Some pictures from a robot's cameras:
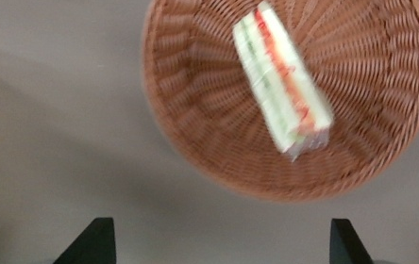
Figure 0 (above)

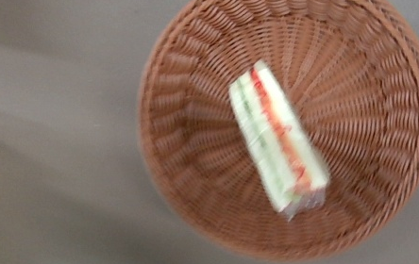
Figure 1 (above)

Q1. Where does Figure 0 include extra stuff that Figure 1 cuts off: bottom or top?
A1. bottom

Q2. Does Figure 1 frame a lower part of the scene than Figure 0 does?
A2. no

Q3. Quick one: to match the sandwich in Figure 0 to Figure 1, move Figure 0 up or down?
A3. down

